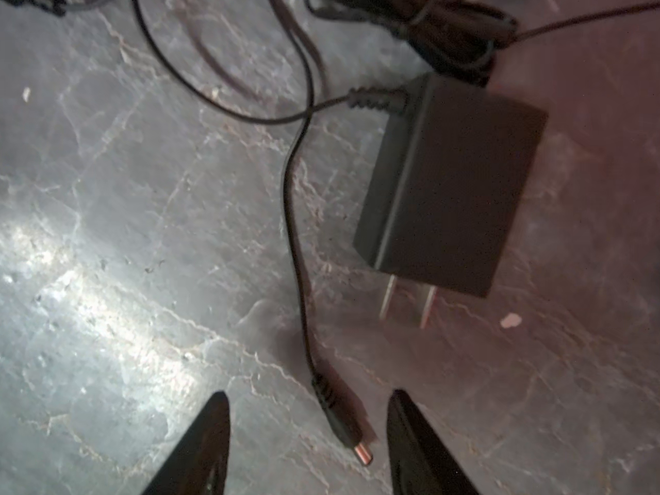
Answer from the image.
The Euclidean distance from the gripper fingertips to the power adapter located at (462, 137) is 8.0cm.
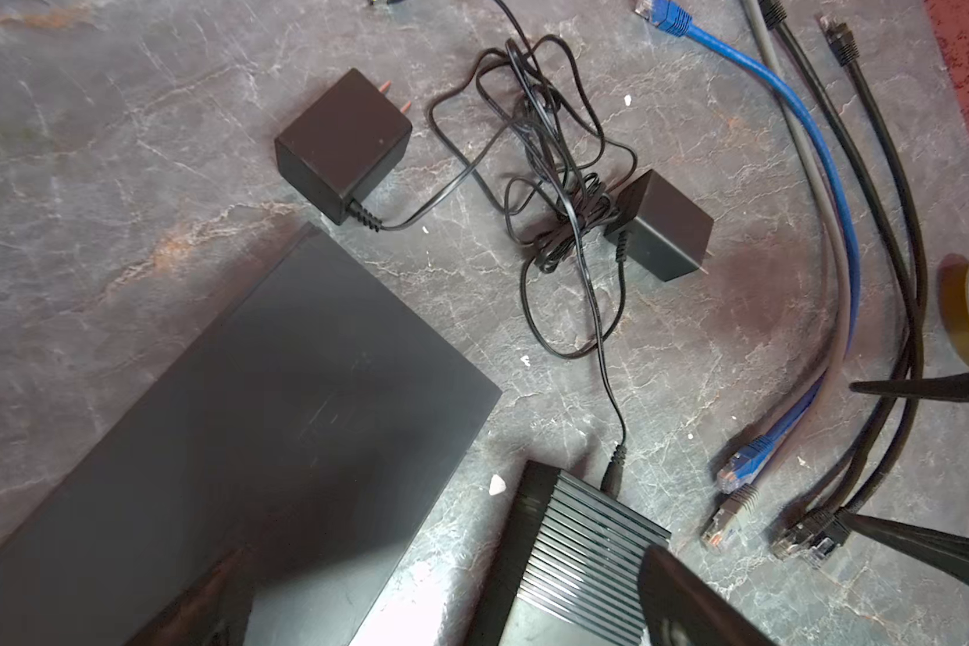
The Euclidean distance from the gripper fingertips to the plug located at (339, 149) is 15.0cm.
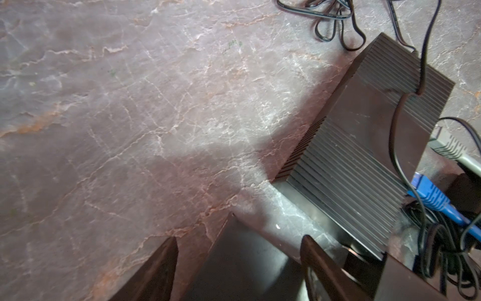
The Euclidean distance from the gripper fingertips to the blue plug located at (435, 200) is 13.9cm.
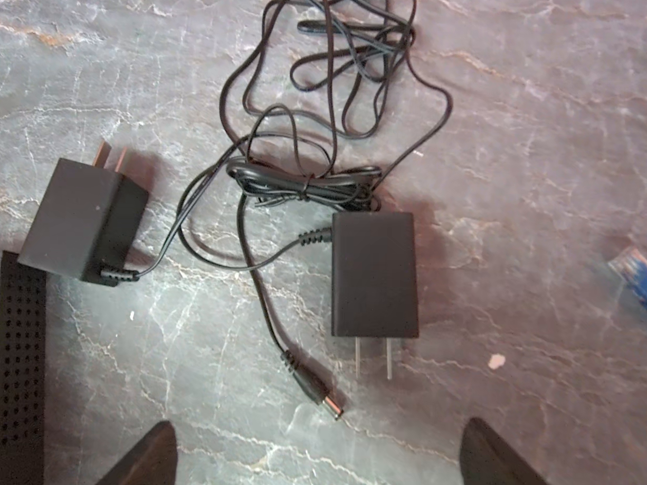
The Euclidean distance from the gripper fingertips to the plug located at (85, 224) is 13.3cm.
